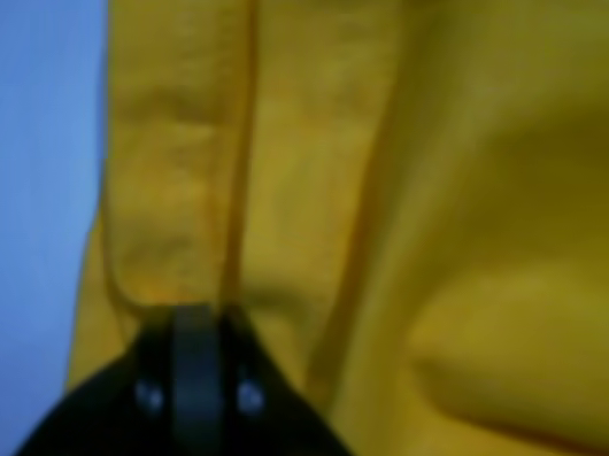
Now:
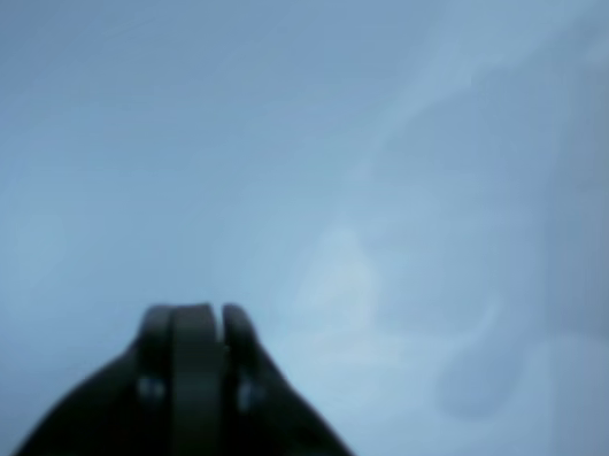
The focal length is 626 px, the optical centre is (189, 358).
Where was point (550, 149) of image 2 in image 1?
out of view
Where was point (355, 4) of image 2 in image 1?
out of view
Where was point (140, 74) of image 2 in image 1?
out of view
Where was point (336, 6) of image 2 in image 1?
out of view
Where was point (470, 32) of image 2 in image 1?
out of view
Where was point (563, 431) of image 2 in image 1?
out of view
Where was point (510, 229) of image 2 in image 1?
out of view
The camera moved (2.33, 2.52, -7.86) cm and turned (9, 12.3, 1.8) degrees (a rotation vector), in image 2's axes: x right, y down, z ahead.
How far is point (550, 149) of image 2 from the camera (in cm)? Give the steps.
In image 1: out of view, so can't triangulate
Depth ≈ 20.9 cm
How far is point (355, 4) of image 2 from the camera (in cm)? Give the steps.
In image 1: out of view, so can't triangulate
Depth ≈ 21.7 cm
